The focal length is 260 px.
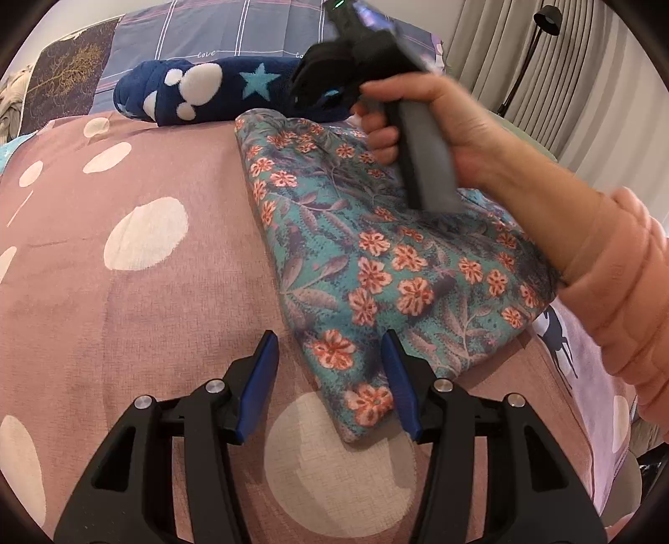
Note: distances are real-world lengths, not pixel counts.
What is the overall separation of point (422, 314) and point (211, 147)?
0.242 metres

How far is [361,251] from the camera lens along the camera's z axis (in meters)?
0.132

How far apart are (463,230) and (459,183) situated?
3.8 cm

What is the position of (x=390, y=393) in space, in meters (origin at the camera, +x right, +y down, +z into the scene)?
(0.024, 0.050, 0.097)

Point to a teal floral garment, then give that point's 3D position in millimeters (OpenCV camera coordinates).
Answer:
[376, 260], at (23, -6, 131)

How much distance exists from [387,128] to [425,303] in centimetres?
12.4

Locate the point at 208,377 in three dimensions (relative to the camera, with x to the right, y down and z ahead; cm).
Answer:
(-5.3, 4.5, 9.4)

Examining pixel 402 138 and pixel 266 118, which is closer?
pixel 402 138

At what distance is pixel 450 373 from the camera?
4.20 inches

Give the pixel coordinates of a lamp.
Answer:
[548,13]

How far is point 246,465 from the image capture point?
0.247 ft

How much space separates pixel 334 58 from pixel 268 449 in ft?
0.741

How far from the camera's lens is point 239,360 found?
8.9 centimetres

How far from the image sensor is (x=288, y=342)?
0.377ft

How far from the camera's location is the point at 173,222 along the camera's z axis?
0.146 m

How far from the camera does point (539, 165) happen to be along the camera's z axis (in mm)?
119

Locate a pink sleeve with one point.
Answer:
(618, 301)

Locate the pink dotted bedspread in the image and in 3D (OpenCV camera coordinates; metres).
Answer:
(125, 301), at (-0.109, 0.016, 0.103)

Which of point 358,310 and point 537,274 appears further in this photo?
point 537,274

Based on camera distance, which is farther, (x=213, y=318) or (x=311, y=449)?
(x=213, y=318)

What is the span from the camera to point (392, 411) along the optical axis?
9.6 centimetres
